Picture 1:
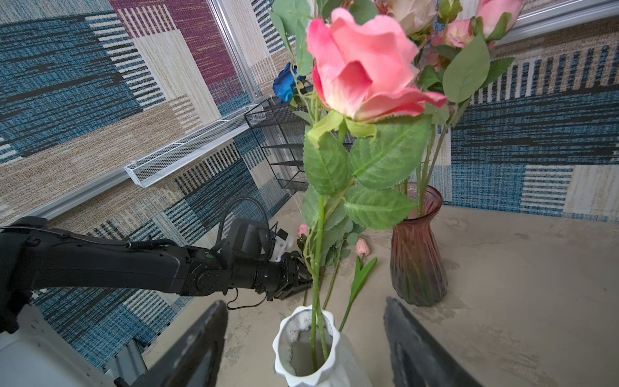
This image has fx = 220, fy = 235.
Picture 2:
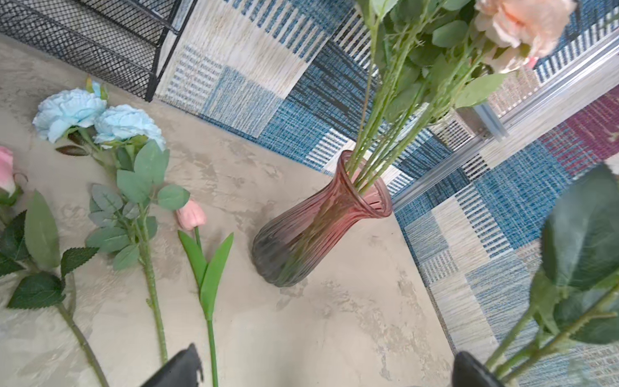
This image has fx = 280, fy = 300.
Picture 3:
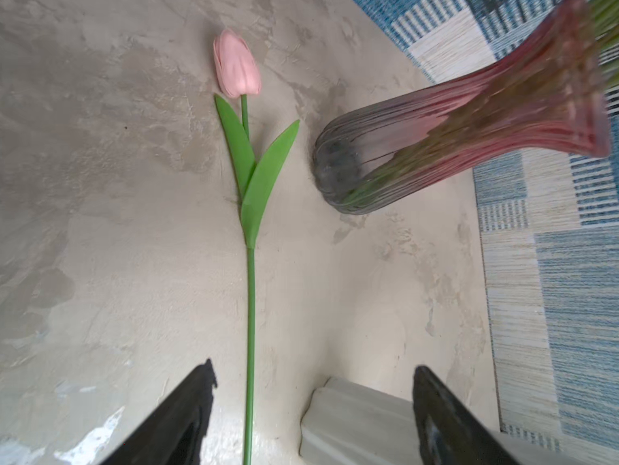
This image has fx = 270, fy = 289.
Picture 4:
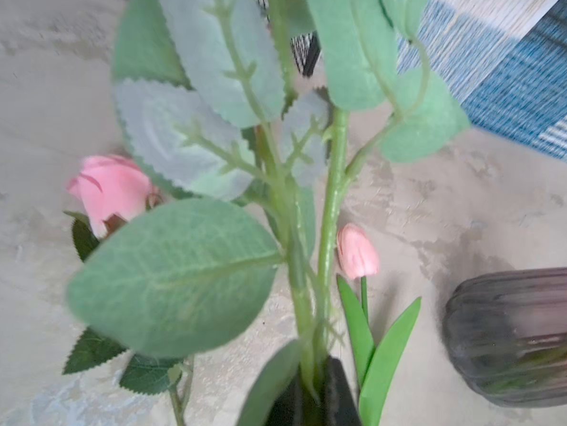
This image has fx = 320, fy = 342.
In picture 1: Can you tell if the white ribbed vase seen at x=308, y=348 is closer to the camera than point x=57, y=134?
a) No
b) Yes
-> b)
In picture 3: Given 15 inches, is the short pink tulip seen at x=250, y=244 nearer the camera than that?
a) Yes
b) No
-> a)
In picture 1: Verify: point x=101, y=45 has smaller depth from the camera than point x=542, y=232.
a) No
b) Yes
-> a)
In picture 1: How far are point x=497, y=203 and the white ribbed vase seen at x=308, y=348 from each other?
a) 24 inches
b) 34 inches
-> a)
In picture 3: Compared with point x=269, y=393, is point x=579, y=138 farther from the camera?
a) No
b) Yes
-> a)
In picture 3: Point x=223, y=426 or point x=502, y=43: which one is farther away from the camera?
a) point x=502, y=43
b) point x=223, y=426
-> a)
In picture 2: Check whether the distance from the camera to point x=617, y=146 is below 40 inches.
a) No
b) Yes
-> b)
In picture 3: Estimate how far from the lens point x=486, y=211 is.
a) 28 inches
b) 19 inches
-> a)
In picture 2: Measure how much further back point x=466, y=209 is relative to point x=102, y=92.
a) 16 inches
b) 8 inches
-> a)
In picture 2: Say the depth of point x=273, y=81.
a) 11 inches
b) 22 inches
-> b)
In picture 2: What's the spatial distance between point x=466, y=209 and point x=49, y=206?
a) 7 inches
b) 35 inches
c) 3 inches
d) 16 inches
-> b)
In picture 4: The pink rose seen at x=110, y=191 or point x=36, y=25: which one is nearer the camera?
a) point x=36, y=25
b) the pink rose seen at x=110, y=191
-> b)
